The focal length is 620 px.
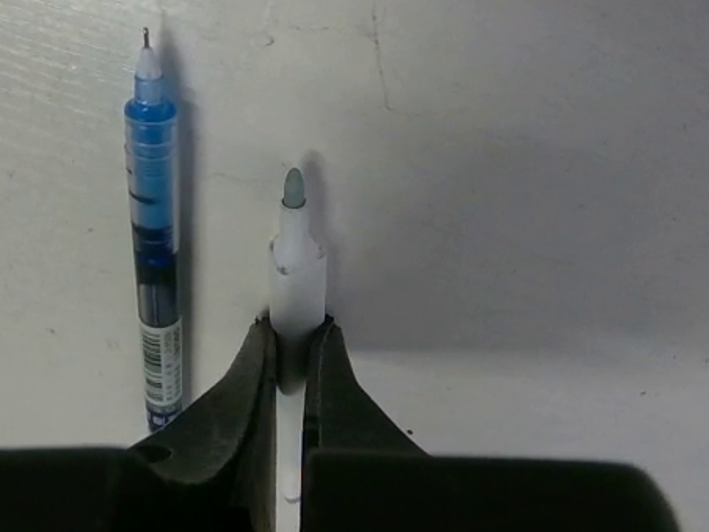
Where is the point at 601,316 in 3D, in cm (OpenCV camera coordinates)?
(5.6, 1.1, 14.4)

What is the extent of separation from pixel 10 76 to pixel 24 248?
0.04 m

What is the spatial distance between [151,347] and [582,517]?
0.415 ft

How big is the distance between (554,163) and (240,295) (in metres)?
0.07

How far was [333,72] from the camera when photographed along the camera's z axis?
10.6 cm

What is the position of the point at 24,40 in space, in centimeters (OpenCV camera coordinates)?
(-5.7, -3.9, 10.2)

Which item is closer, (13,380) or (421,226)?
(421,226)

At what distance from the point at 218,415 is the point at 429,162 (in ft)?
0.20

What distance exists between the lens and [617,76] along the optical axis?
0.350ft

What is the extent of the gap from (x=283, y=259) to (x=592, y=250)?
0.211ft

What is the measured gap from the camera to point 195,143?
0.11m

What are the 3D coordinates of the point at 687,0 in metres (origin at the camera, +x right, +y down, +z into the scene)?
(0.052, -0.042, 0.098)

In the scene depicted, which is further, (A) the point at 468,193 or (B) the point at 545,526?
(A) the point at 468,193

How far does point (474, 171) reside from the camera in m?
0.12

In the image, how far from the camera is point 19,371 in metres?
0.16

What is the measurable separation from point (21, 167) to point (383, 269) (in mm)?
77

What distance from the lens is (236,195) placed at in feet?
0.40

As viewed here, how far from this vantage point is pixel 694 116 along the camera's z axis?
111 millimetres

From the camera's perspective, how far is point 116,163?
0.12 metres

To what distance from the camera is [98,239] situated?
0.426 feet

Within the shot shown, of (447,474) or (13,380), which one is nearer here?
(447,474)

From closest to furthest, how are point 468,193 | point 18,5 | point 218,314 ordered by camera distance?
point 18,5 < point 468,193 < point 218,314

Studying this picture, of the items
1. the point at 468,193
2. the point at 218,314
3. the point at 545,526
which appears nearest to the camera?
the point at 545,526
